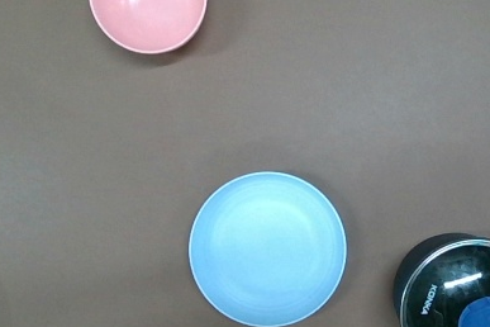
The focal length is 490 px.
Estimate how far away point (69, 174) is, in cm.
63.3
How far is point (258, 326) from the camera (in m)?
0.641
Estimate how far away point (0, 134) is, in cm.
62.8
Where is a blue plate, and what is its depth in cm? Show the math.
Position in the image: (267, 247)
Edge pixels: (189, 249), (346, 249)
Apparent size = 346 - 189 = 157 px
True size ≈ 20.0 cm
Depth = focal length × true size / apparent size = 490 × 20.0 / 157 = 62.4 cm
